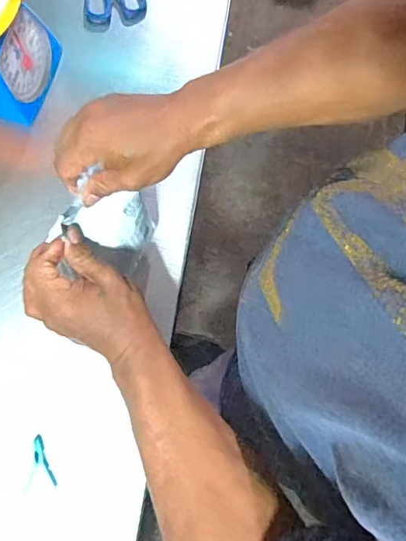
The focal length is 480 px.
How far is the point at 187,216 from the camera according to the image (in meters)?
0.614

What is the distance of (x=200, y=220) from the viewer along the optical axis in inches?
55.32

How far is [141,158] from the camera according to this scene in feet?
1.263

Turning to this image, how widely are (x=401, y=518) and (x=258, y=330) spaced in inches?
7.14

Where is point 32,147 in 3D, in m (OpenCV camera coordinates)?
(-0.294, -0.214, 0.781)

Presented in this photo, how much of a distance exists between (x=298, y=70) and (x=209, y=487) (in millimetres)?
311

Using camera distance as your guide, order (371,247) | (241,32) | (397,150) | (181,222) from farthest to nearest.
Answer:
(241,32)
(181,222)
(397,150)
(371,247)

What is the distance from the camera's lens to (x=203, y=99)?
14.66 inches

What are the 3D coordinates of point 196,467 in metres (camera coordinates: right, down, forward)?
(-0.007, 0.139, 0.366)

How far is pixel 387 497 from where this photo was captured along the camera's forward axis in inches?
8.14

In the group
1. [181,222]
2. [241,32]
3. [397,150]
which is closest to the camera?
[397,150]

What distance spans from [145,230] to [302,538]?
0.991 ft

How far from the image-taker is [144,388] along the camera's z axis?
0.397 m

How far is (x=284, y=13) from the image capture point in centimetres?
155.1

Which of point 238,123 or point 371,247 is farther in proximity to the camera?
point 238,123

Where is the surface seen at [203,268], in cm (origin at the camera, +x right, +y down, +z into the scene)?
(-0.3, -1.1, 139.4)

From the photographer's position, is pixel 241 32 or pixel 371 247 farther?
pixel 241 32

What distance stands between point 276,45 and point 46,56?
358 millimetres

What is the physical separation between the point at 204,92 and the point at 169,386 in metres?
0.238

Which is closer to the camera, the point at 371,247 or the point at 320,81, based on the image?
the point at 371,247

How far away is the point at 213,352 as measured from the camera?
1.281m

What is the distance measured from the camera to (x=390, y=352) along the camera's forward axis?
0.758 ft

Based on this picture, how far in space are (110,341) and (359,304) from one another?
222mm
